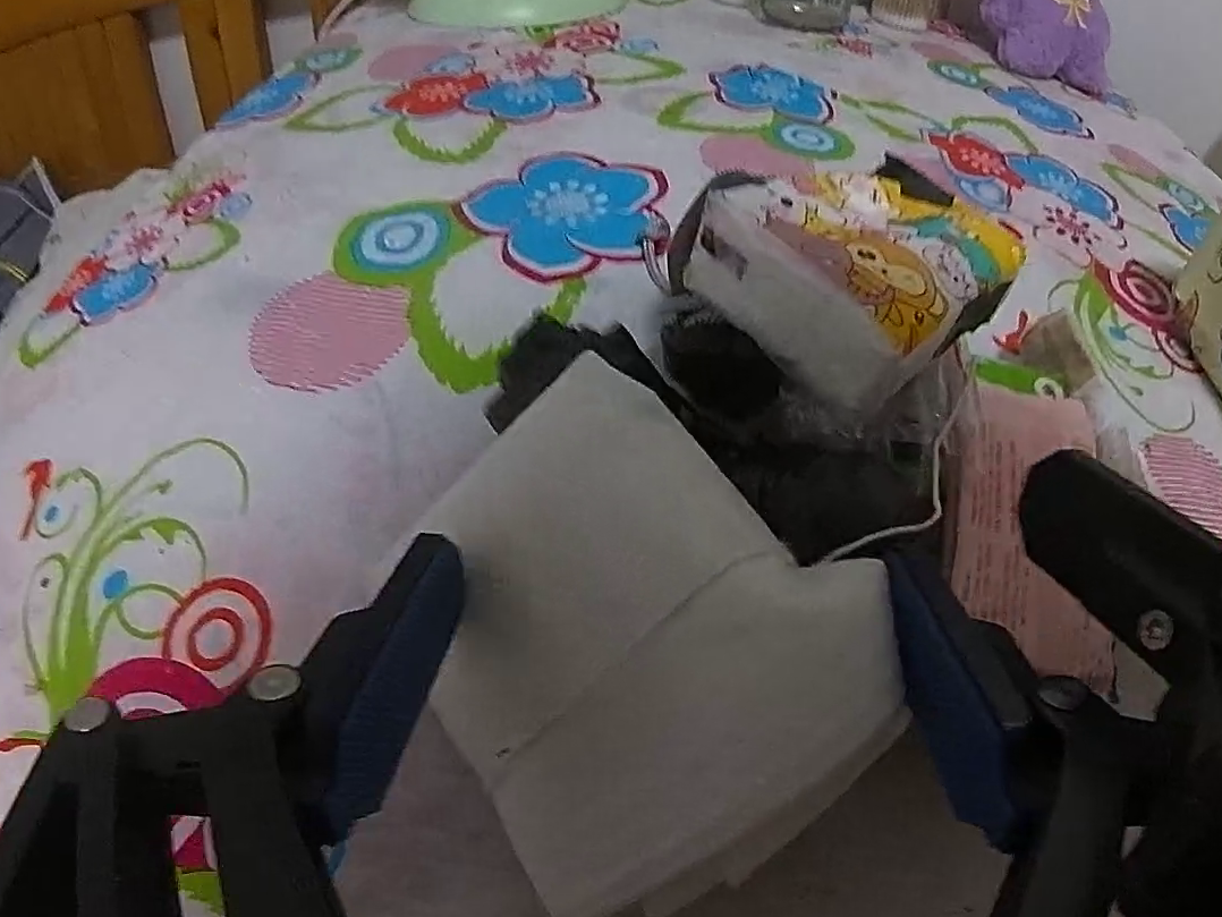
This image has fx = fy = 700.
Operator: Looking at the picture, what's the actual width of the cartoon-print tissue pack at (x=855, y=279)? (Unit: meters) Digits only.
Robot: 0.052
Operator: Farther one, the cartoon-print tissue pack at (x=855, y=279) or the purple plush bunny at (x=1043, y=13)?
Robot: purple plush bunny
